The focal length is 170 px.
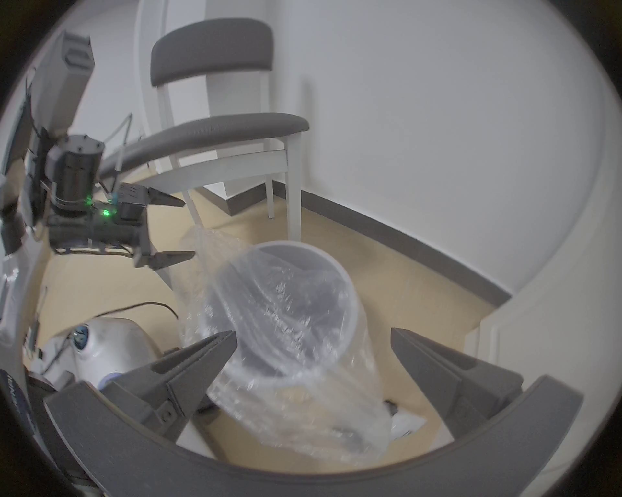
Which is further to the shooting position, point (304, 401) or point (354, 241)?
point (354, 241)

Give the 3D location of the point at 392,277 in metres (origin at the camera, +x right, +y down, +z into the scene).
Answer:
(0.284, 0.099, 0.553)

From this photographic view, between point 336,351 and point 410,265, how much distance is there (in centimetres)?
55.7

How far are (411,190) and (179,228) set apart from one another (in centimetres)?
100.5

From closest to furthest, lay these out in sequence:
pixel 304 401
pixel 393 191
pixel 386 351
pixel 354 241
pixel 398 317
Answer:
pixel 304 401, pixel 386 351, pixel 398 317, pixel 393 191, pixel 354 241

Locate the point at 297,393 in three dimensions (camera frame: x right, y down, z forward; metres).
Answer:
(-0.032, 0.325, 0.305)

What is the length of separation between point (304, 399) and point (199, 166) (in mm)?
500

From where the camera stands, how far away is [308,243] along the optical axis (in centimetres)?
66.2

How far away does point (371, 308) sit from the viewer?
471 mm

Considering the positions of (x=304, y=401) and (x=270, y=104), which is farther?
(x=270, y=104)

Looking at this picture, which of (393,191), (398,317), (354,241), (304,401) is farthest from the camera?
(354,241)

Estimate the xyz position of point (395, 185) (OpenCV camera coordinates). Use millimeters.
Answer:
(283, -219, 510)

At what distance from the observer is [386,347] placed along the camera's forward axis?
0.385m

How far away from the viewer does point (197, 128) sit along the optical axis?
0.162 metres

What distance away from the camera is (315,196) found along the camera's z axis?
2.470ft

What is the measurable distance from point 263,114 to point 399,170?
449 mm

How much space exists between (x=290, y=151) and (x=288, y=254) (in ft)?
0.607

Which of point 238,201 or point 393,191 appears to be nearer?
point 393,191

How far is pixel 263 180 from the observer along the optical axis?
834mm

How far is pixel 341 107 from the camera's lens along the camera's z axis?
0.456 m

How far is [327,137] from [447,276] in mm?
710

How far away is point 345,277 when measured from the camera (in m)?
0.253

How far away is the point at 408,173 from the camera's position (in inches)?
18.08
